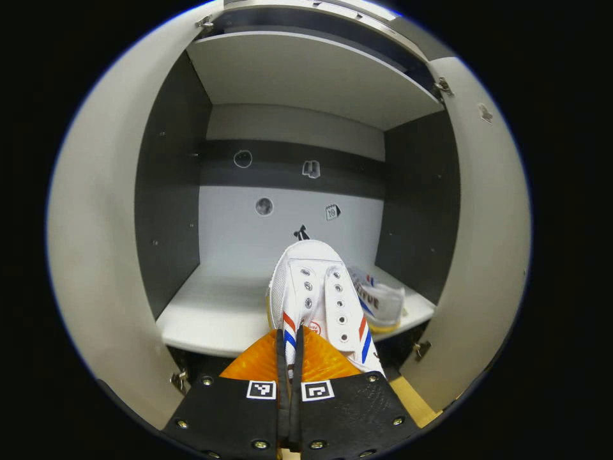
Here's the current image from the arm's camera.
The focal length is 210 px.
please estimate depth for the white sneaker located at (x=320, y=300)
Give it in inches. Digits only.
6.2
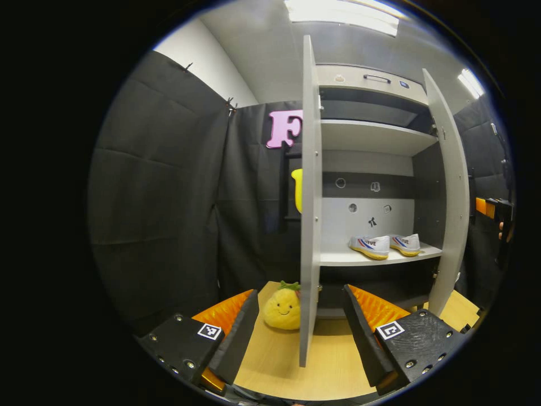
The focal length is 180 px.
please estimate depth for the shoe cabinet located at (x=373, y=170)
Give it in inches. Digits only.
27.9
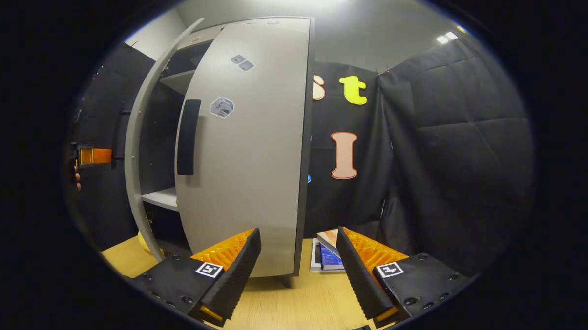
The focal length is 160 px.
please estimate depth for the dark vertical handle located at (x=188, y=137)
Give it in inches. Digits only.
8.2
